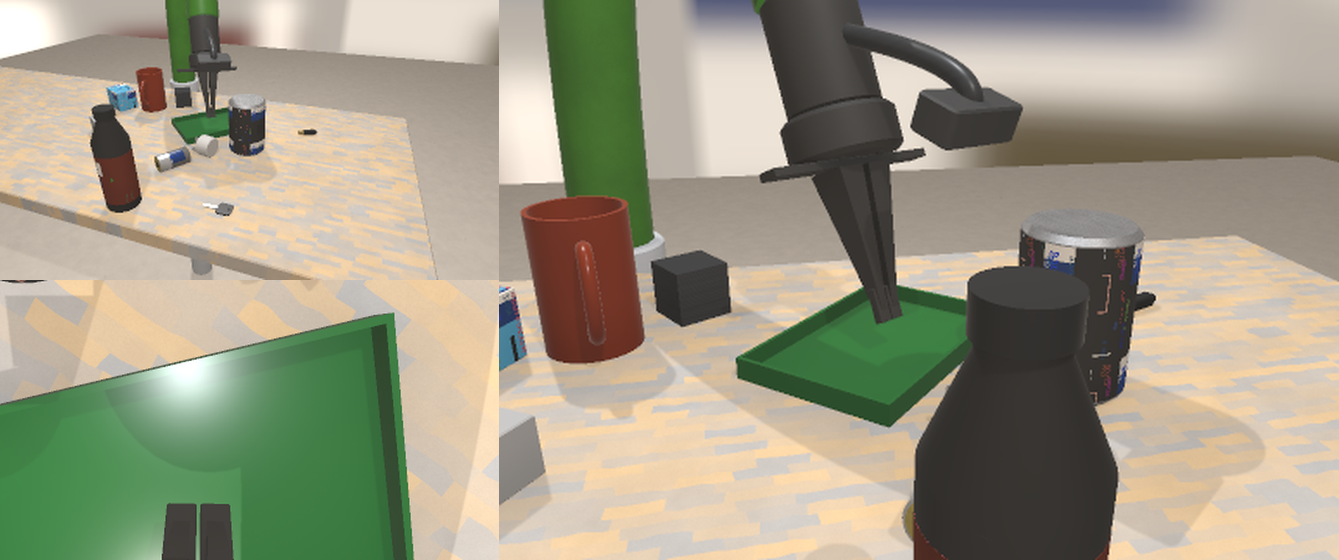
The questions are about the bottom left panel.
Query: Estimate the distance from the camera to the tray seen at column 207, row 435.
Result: 160 mm
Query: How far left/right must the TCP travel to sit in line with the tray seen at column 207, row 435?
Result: right: 3 mm
